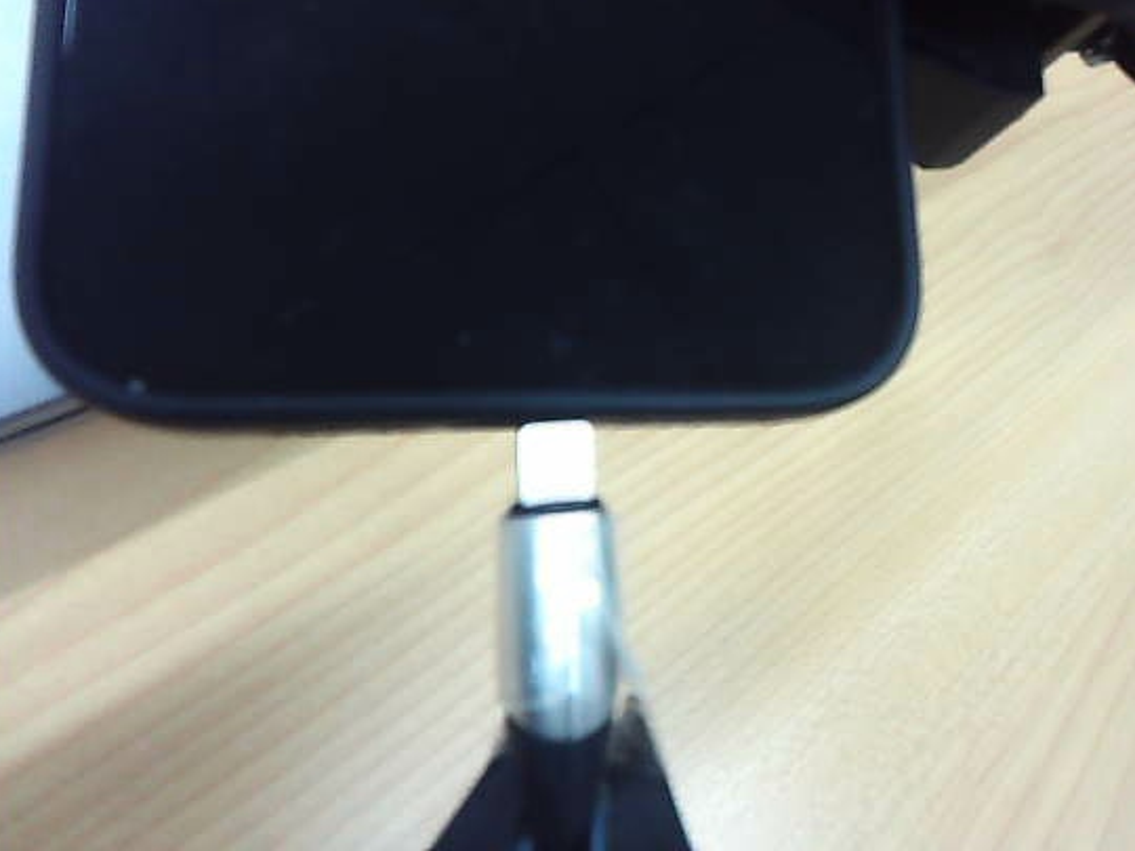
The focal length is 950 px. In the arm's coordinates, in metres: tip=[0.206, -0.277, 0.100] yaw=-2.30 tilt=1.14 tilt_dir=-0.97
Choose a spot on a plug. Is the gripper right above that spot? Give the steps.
Plug: pixel (558, 557)
Spot straight below the gripper: (390, 814)
Gap right in the picture ≈ -0.011 m (as if seen from straight overhead; perspective puts the point's pixel right of the landing spot)
Gap up in the picture ≈ 0.010 m
Picture right, in the arm's axes = (cos(yaw), sin(yaw)) = (cos(-2.30), sin(-2.30)) = (-0.666, -0.746)
Picture up, in the arm's axes = (-sin(yaw), cos(yaw)) = (0.746, -0.666)
Move = gap right · picture right + gap up · picture up = -0.011 · (-0.666, -0.746) + 0.010 · (0.746, -0.666) = (0.015, 0.002) m
Goal = tip + move = (0.206, -0.277) + (0.015, 0.002) = (0.221, -0.275) m
Length of the move = √(0.015² + 0.002²) = 0.015 m
Lined up (within 0.02 m)? 0.015 < 0.02, so yes
